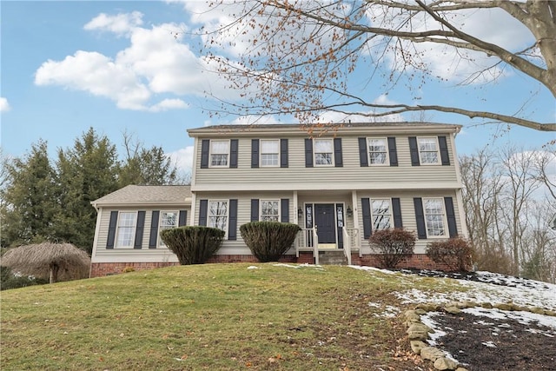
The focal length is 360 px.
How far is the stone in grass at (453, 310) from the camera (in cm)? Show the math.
Edges: (444, 310), (460, 310)
Actual size ≈ 30.8 cm
Size in the image = 460 - 444 = 16 px
Distance = focal length · actual size / size in the image = 360 · 30.8 / 16 = 693.0 cm
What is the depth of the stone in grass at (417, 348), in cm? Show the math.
Edges: (410, 345), (427, 345)
Actual size ≈ 23.1 cm
Size in the image = 427 - 410 = 17 px
Distance = focal length · actual size / size in the image = 360 · 23.1 / 17 = 489.2 cm
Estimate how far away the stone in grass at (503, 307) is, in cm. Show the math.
Edges: (493, 305), (511, 307)
Actual size ≈ 36.3 cm
Size in the image = √((511 - 493)² + (307 - 305)²) = 18 px
Distance = focal length · actual size / size in the image = 360 · 36.3 / 18 = 726.0 cm
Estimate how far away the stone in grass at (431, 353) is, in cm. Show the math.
Edges: (420, 350), (444, 356)
Actual size ≈ 31.8 cm
Size in the image = √((444 - 420)² + (356 - 350)²) = 25 px
Distance = focal length · actual size / size in the image = 360 · 31.8 / 25 = 457.9 cm
